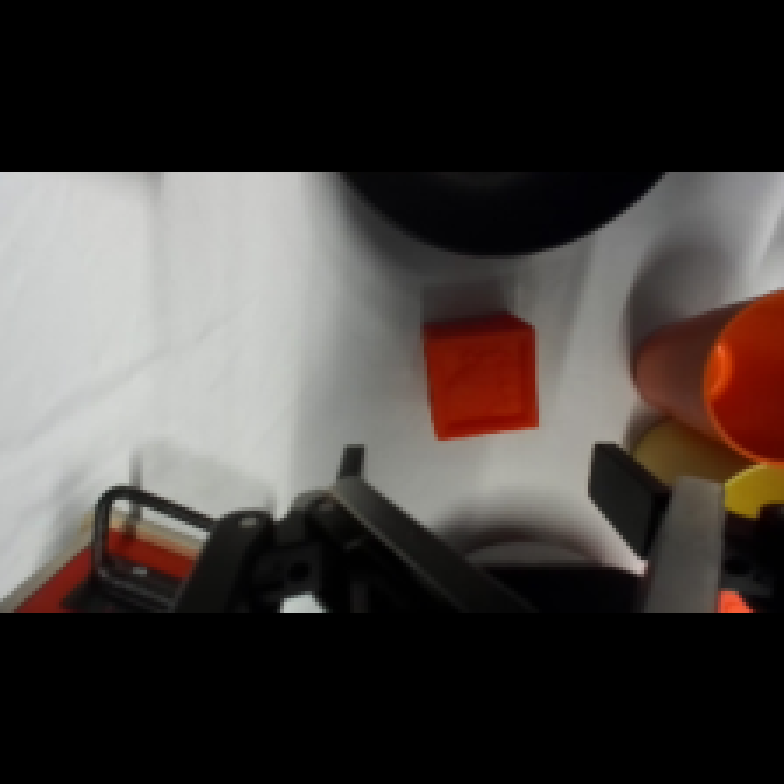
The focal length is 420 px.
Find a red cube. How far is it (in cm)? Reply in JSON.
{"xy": [481, 372], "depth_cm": 22.4}
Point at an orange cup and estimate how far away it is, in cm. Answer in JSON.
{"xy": [736, 390], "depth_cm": 25.6}
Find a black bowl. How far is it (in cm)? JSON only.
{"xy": [470, 215], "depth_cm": 22.8}
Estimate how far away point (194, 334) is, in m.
0.267
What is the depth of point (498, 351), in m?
0.220
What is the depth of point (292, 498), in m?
0.302
